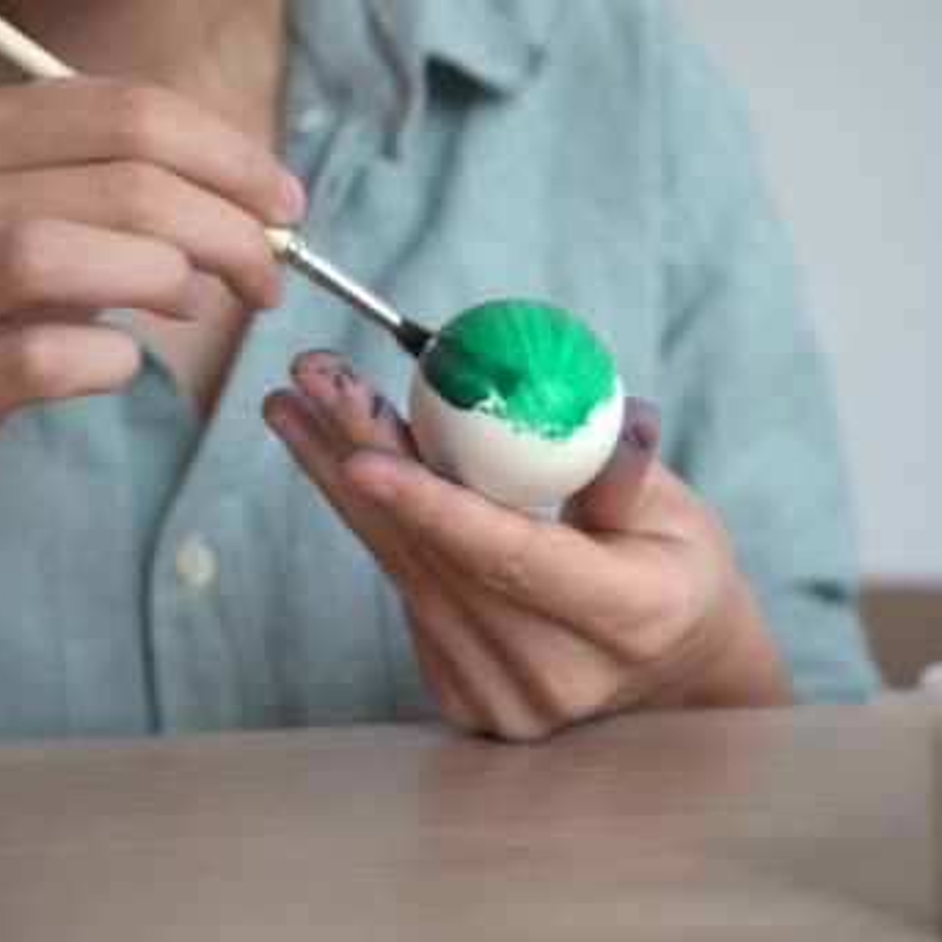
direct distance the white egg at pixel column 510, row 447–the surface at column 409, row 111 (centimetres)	24
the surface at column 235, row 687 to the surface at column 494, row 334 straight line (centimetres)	22
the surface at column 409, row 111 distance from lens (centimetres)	87
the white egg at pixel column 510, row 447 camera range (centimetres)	65
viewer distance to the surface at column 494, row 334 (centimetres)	65
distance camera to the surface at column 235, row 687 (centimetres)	84
